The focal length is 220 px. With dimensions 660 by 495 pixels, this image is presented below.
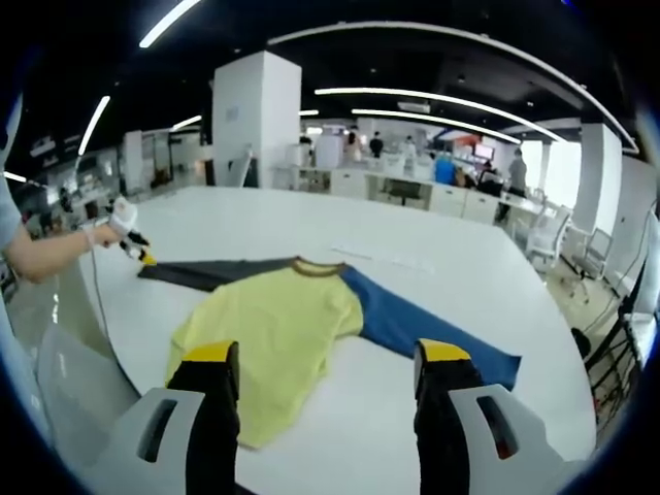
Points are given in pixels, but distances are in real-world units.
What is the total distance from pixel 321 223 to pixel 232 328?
552 millimetres

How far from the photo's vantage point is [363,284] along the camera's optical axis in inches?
18.47

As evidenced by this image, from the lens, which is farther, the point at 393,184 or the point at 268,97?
the point at 393,184

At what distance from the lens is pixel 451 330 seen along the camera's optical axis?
34.1 centimetres

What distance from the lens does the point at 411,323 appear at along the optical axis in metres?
0.365

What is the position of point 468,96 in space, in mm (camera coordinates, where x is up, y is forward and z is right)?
(3591, 3400, 3363)

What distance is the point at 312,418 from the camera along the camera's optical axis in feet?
0.701

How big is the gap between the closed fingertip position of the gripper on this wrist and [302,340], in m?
0.223

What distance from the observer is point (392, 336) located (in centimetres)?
33.8

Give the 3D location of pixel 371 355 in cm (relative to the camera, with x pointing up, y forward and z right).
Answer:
(-16.8, 30.9, 7.1)

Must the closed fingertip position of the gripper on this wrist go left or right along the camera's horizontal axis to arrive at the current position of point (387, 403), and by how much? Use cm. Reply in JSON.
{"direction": "right", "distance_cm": 7.0}

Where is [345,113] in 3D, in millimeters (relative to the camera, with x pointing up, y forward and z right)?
(4669, 6570, 679)

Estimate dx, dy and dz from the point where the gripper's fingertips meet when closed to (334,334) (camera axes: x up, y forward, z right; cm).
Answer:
(-8.3, 20.3, 0.2)

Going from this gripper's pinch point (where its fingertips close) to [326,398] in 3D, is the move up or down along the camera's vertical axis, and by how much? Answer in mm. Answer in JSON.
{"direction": "down", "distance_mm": 145}

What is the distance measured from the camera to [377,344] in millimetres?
329

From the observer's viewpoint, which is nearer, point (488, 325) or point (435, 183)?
point (488, 325)

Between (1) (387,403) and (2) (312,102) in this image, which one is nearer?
(1) (387,403)

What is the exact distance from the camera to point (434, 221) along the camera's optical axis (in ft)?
2.959

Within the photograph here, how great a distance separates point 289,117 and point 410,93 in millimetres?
3257

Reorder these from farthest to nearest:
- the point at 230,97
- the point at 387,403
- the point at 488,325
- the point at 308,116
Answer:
the point at 308,116
the point at 230,97
the point at 488,325
the point at 387,403

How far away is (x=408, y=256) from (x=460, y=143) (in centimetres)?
828.1

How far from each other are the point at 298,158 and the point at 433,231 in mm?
2295

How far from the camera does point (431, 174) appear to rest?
2.209 metres

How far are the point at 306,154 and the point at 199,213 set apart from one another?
212.8 cm

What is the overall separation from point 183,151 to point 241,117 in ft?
16.536

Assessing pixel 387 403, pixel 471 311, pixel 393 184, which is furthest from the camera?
pixel 393 184

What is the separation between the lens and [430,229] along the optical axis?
0.806 meters
